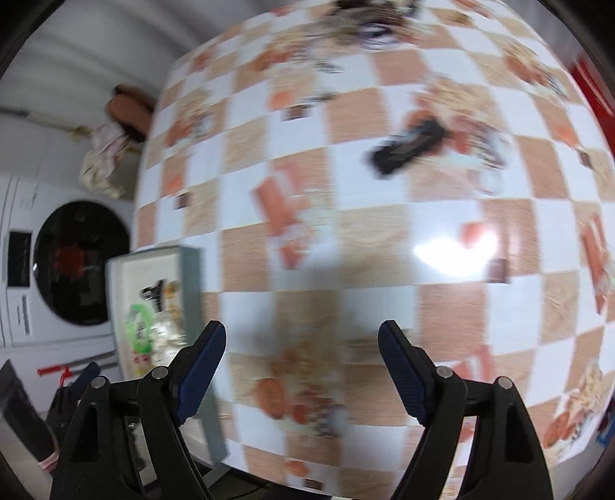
> Is the camera closer to the surface at <313, 215> than to the surface at <413, 264>?
No.
> Which one is farther, camera-wise: the surface at <285, 60> or the surface at <347, 118>?
The surface at <285, 60>.
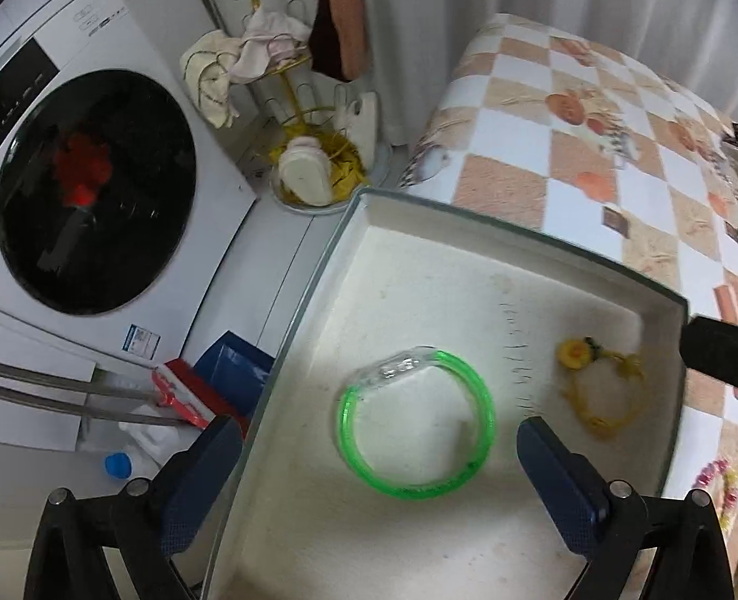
> Is the camera closer to the surface at <324, 210> than to the surface at <346, 212>?
No.
> Which one is farther, camera-wise: the surface at <186, 302> or the surface at <623, 115>?
The surface at <186, 302>.
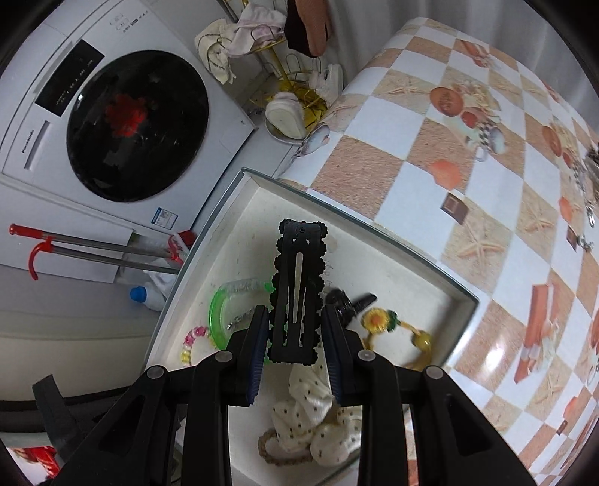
> Is the camera closer to the surface at <232, 246> than to the surface at <361, 231>?
No.
> Which one is farther, camera-wise: the surface at <231, 424> or the surface at <116, 143>?
The surface at <116, 143>.
